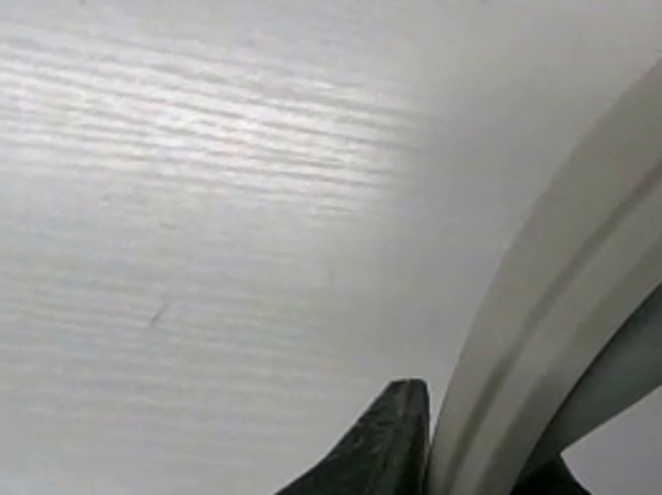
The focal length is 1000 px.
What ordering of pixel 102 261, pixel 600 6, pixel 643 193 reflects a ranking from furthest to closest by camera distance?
1. pixel 102 261
2. pixel 600 6
3. pixel 643 193

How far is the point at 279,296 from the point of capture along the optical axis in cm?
28.8

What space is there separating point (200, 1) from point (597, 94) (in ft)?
0.367

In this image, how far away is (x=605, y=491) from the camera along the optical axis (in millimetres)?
282

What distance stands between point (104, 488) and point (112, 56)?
0.122 metres

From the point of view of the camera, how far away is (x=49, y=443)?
0.977 ft

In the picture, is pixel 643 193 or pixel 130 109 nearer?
pixel 643 193

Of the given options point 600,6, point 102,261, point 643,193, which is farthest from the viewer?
point 102,261

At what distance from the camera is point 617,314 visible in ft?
0.293

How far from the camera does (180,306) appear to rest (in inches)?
11.45

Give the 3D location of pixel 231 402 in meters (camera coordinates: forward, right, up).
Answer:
(0.291, -0.028, -0.045)

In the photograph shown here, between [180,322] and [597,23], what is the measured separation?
14.4 cm

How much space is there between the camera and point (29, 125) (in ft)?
0.955

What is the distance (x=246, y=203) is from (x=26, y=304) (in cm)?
6.8

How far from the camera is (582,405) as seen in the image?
96mm

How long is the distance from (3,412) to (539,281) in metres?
0.236

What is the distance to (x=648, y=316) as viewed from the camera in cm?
9.3

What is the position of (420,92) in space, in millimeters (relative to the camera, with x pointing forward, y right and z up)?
(279, 26, 43)

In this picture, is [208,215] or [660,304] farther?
[208,215]

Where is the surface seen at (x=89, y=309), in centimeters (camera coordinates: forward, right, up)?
(29.3, -6.6, -1.8)

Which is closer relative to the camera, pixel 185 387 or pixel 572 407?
pixel 572 407

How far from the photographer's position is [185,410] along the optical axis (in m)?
0.293

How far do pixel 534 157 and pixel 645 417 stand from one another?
0.271ft
